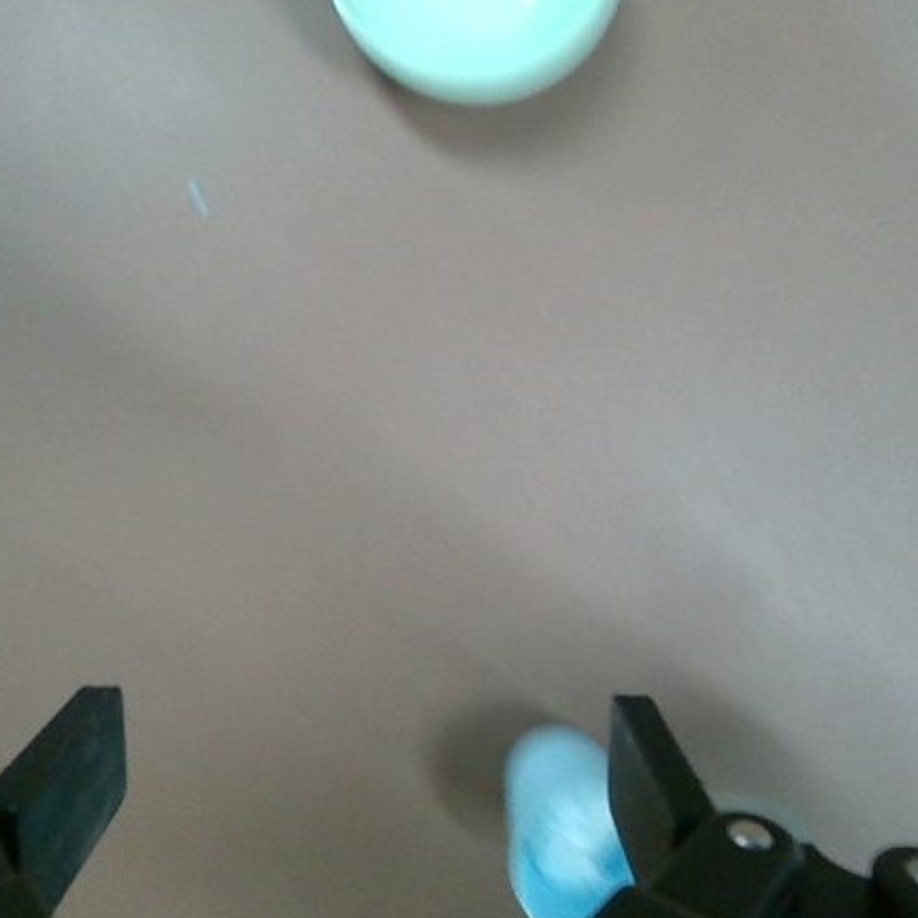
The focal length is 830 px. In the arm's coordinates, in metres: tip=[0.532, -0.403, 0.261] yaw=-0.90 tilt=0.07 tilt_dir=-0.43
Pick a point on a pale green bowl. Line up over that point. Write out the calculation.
Pale green bowl: pixel (478, 3)
Spot straight below the gripper: (370, 517)
Offset right in the picture: about 0.059 m
Offset up in the picture: about 0.254 m
Picture right, in the arm's axes = (cos(yaw), sin(yaw)) = (cos(-0.90), sin(-0.90)) = (0.622, -0.783)
Picture up, in the arm's axes = (-sin(yaw), cos(yaw)) = (0.783, 0.622)
Move = offset right * picture right + offset up * picture up = 0.059 * (0.622, -0.783) + 0.254 * (0.783, 0.622) = (0.236, 0.112) m
Target = tip + move = (0.532, -0.403) + (0.236, 0.112) = (0.768, -0.291) m
Distance to move = sqrt(0.236^2 + 0.112^2) = 0.261 m
Lined up before moving (within 0.02 m)? 0.261 >= 0.02, so no
